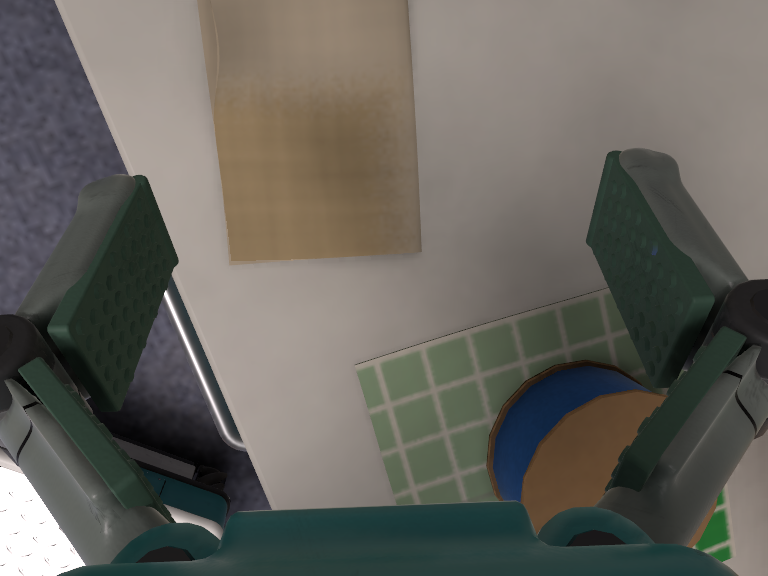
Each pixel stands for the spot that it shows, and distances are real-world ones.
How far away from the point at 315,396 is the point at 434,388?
4.9cm

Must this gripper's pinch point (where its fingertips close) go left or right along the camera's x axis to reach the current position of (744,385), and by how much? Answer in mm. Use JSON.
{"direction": "right", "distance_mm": 54}

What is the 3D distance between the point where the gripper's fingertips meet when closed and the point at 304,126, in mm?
101

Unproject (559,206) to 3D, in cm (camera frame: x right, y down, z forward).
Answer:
(7.2, -3.3, 24.6)

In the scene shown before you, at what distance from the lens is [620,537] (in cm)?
6.8

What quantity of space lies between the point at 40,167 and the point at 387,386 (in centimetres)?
101.5

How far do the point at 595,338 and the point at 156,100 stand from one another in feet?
0.651

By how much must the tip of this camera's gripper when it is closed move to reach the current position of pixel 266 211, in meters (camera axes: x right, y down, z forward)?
(-0.043, -0.010, 0.091)

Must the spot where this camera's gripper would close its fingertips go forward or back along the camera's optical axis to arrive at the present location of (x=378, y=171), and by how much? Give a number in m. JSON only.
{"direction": "forward", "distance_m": 0.095}

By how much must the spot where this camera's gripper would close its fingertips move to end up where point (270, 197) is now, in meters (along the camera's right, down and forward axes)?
(-0.041, -0.016, 0.091)

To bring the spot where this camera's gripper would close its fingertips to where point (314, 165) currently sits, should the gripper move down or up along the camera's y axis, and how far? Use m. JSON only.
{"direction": "up", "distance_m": 0.028}

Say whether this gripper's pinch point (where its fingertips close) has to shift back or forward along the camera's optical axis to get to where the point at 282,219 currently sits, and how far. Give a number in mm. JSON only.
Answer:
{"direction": "forward", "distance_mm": 93}

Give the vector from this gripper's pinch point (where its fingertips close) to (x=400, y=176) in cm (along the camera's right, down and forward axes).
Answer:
(0.8, -2.5, 9.7)

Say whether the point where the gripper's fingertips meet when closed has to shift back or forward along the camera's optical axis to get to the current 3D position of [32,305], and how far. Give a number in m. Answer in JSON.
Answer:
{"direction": "back", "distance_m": 0.035}

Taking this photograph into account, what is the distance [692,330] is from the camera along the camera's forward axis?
0.099 meters

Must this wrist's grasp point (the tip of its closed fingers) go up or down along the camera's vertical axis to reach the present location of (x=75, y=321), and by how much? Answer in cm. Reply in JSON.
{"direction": "down", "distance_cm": 2.4}

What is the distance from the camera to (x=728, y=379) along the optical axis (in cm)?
8.3

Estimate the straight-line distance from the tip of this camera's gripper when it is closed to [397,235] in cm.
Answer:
10.0

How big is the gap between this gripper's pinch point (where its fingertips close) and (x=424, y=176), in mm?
105

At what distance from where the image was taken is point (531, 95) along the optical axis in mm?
236
